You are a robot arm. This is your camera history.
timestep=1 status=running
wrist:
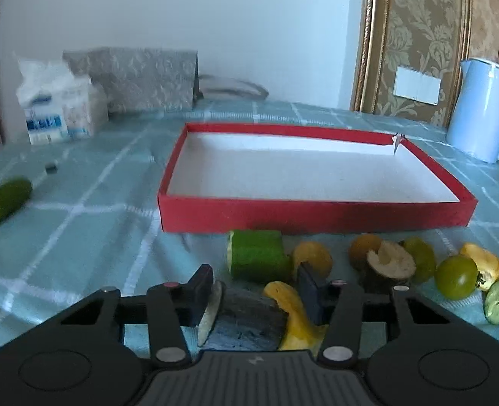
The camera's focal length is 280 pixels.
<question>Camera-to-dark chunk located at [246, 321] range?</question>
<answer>Approx. 112 millimeters.</answer>
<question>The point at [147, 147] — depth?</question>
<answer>Approx. 368 millimeters.</answer>
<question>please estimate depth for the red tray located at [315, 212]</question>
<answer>Approx. 213 millimeters.</answer>
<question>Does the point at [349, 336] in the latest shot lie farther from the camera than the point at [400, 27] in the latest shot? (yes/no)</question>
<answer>No.</answer>
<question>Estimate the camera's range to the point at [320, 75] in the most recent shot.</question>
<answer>Approx. 774 millimeters.</answer>
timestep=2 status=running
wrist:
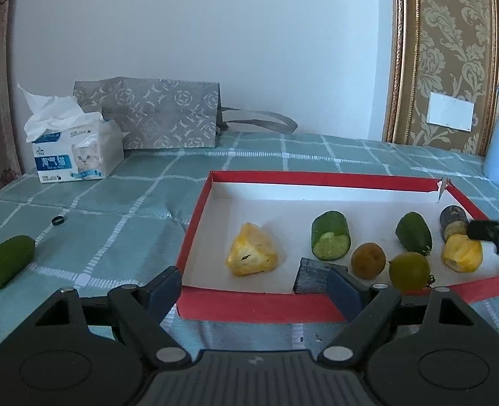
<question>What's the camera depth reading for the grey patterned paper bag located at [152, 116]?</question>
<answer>Approx. 472 millimeters.</answer>
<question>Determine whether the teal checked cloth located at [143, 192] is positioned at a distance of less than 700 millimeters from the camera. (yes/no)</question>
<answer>Yes.</answer>
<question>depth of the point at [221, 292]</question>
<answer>Approx. 163 millimeters.</answer>
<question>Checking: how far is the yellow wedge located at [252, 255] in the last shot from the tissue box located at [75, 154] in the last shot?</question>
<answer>Approx. 315 millimeters.</answer>
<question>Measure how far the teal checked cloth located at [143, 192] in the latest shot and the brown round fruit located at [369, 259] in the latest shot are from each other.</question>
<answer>Approx. 275 millimeters.</answer>
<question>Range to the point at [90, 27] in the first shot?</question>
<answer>Approx. 652 millimeters.</answer>
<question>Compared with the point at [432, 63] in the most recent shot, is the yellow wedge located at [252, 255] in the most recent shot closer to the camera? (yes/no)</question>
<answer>Yes.</answer>
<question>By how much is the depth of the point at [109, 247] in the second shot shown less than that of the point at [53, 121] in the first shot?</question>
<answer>120 millimeters.</answer>
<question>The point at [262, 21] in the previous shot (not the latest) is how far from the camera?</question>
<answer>Approx. 689 millimeters.</answer>
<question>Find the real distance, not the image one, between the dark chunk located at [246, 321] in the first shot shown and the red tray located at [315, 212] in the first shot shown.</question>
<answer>Approx. 121 millimeters.</answer>
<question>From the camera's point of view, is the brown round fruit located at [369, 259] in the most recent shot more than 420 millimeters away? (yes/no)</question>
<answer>No.</answer>
